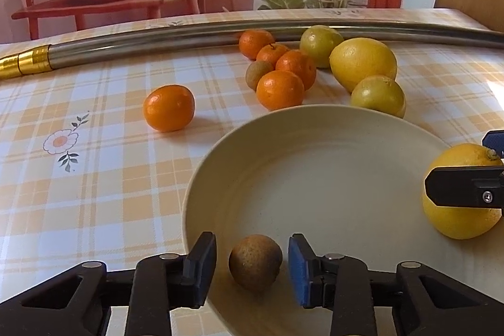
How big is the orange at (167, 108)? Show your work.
Actual span: about 3.9 cm
Opposite edges: (143, 110), (194, 106)
Apparent span = sqrt((194 - 143)^2 + (110 - 106)^2) = 51 px
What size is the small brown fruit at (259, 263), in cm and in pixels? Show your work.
Actual span: about 2.4 cm
Opposite edges: (232, 250), (278, 273)
Apparent span = sqrt((278 - 232)^2 + (273 - 250)^2) = 51 px
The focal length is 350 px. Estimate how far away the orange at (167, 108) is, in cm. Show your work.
Distance from the camera = focal length * actual span / apparent span = 350 * 3.9 / 51 = 26.8 cm
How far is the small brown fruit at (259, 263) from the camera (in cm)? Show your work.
Distance from the camera = focal length * actual span / apparent span = 350 * 2.4 / 51 = 16.5 cm
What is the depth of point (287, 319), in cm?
15.3
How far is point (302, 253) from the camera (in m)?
0.12
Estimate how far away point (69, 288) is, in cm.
8.1
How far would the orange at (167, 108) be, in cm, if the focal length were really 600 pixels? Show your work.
Distance from the camera = focal length * actual span / apparent span = 600 * 3.9 / 51 = 45.9 cm
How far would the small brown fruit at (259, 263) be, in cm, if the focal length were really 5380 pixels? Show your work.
Distance from the camera = focal length * actual span / apparent span = 5380 * 2.4 / 51 = 253.2 cm
